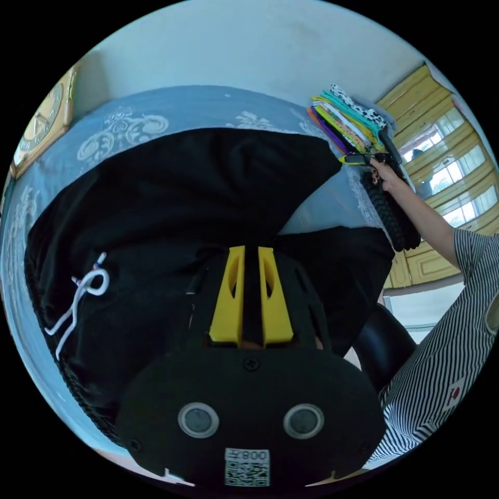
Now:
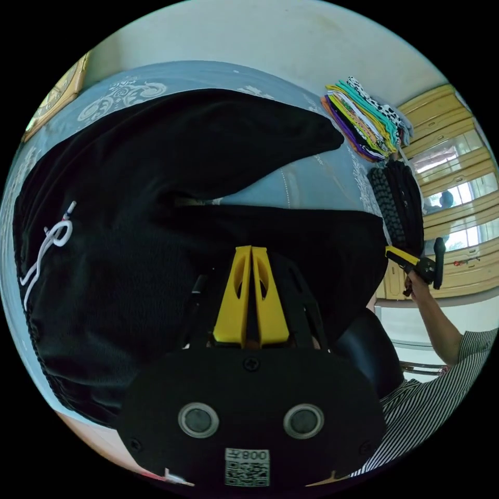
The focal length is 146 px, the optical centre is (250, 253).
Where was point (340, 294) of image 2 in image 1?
[354, 299]
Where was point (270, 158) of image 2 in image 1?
[283, 192]
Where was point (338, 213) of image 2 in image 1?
[343, 230]
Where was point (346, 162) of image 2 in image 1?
[342, 174]
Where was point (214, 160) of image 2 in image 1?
[240, 203]
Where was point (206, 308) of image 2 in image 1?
on the gripper
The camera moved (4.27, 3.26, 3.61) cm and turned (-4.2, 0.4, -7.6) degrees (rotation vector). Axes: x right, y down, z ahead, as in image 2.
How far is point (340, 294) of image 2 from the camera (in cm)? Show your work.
Match in image 1: (354, 299)
Lens distortion: too large to triangulate
Depth by eye ~ 22.3 cm
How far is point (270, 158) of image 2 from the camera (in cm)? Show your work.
Match in image 1: (283, 192)
Lens distortion: too large to triangulate
Depth by eye ~ 20.8 cm
